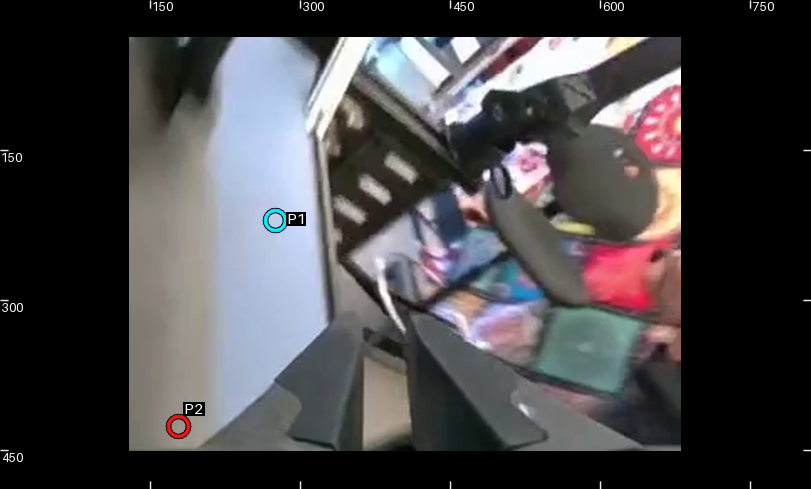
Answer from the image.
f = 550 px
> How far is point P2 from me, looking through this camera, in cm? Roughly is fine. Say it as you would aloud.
Twenty centimetres.
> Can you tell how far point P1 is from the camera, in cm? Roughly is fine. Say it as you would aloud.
Thirty-four centimetres.
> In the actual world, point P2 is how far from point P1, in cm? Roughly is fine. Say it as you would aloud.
Sixteen centimetres.
